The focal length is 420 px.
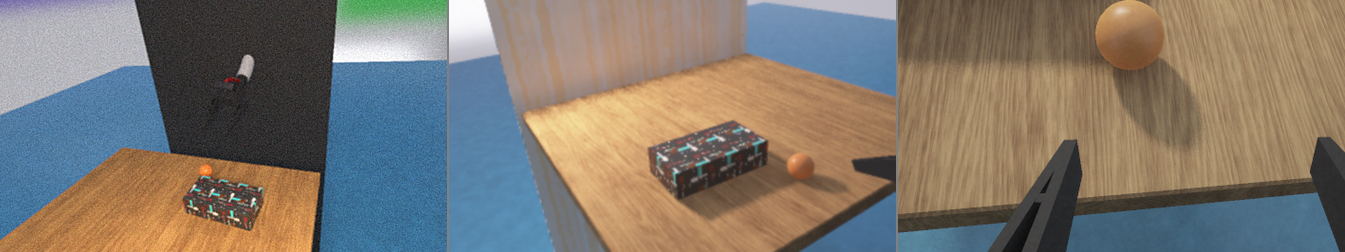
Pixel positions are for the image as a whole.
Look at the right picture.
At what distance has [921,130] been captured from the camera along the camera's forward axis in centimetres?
25.2

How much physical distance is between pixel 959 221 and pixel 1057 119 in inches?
3.07

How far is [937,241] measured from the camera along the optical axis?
3.185 ft

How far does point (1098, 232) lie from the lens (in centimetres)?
97.8

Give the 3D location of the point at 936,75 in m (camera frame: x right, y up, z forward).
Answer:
(-0.111, 0.031, 0.269)

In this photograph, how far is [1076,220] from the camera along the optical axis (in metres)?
0.991

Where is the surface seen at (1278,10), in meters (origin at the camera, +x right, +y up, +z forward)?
(0.119, 0.087, 0.299)

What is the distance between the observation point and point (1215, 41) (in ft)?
0.935

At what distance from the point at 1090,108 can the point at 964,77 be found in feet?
0.262

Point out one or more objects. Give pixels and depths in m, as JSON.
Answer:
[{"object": "ball", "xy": [1130, 34], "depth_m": 0.238}]

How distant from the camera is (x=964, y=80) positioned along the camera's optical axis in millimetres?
268

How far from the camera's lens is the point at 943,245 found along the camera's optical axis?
96.8 centimetres

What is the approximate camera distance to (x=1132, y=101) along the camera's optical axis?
0.262 m
